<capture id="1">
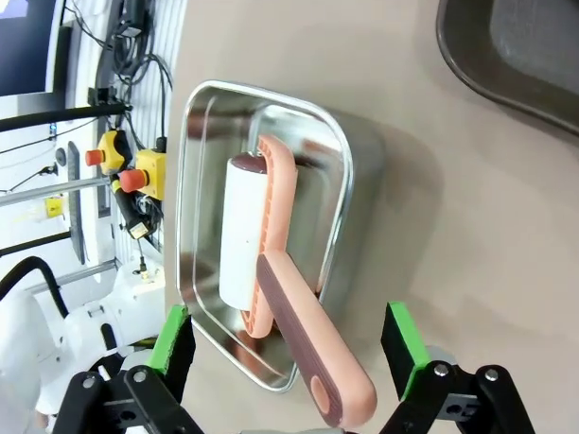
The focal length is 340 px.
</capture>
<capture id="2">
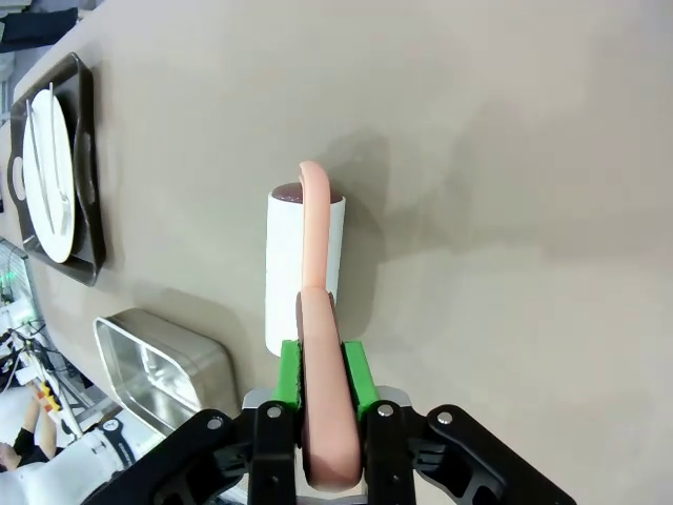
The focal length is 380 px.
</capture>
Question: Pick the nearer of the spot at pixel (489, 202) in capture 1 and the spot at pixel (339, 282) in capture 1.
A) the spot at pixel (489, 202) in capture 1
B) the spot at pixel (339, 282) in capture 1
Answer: A) the spot at pixel (489, 202) in capture 1

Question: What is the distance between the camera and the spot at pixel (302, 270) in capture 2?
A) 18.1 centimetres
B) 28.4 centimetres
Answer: A) 18.1 centimetres

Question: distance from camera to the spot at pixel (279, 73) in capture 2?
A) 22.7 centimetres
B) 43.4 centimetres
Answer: A) 22.7 centimetres

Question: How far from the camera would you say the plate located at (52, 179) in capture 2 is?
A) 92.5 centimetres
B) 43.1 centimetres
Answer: B) 43.1 centimetres

